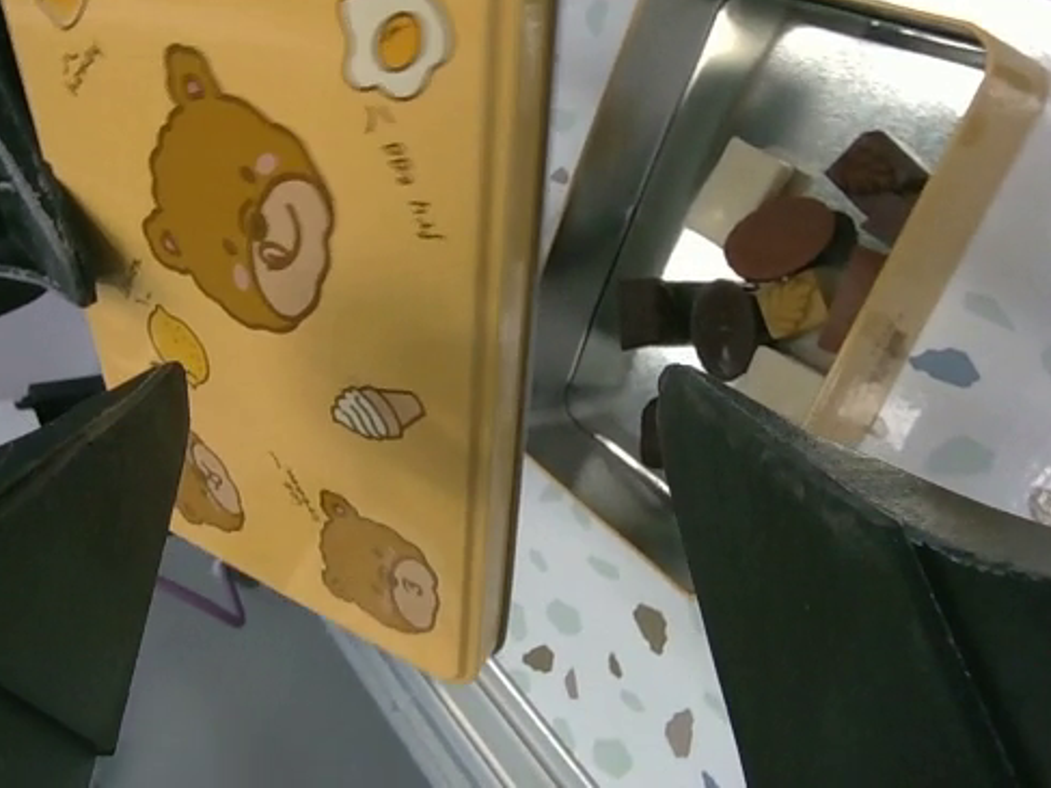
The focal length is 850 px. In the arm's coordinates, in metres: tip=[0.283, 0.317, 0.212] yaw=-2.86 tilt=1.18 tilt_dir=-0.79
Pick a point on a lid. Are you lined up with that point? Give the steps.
Lid: pixel (283, 184)
Going straight down, the gripper lands at: (443, 384)
Error right in the picture: about -0.015 m
Error up in the picture: about 0.035 m
Picture right, in the arm's axes = (cos(yaw), sin(yaw)) = (cos(-2.86), sin(-2.86)) = (-0.961, -0.278)
Picture up, in the arm's axes = (-sin(yaw), cos(yaw)) = (0.278, -0.961)
Move = error right * picture right + error up * picture up = -0.015 * (-0.961, -0.278) + 0.035 * (0.278, -0.961) = (0.024, -0.029) m
Goal = tip + move = (0.283, 0.317) + (0.024, -0.029) = (0.307, 0.288) m
Distance to move = sqrt(0.024^2 + (-0.029)^2) = 0.038 m
Lined up (within 0.02 m)? 0.038 >= 0.02, so no
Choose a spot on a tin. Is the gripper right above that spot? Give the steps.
Tin: pixel (672, 119)
Going straight down, the gripper lands at: (443, 384)
Error right in the picture: about -0.075 m, after correcting for the viewing angle (in raw pixels, the point is right of the landing spot)
Error up in the picture: about 0.094 m
Picture right, in the arm's axes = (cos(yaw), sin(yaw)) = (cos(-2.86), sin(-2.86)) = (-0.961, -0.278)
Picture up, in the arm's axes = (-sin(yaw), cos(yaw)) = (0.278, -0.961)
Move = error right * picture right + error up * picture up = -0.075 * (-0.961, -0.278) + 0.094 * (0.278, -0.961) = (0.098, -0.069) m
Goal = tip + move = (0.283, 0.317) + (0.098, -0.069) = (0.381, 0.248) m
Distance to move = sqrt(0.098^2 + (-0.069)^2) = 0.120 m
Lined up (within 0.02 m)? 0.120 >= 0.02, so no
